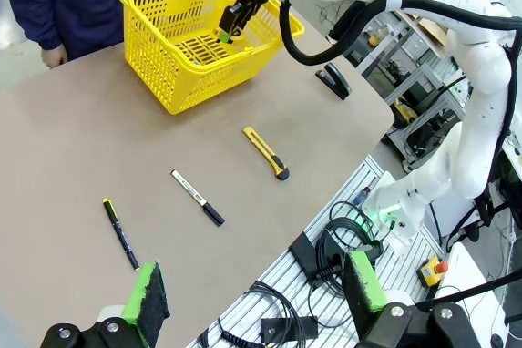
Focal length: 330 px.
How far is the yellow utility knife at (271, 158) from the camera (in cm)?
74.2
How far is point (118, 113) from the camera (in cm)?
63.7
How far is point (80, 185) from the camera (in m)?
0.539
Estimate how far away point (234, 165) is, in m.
0.687
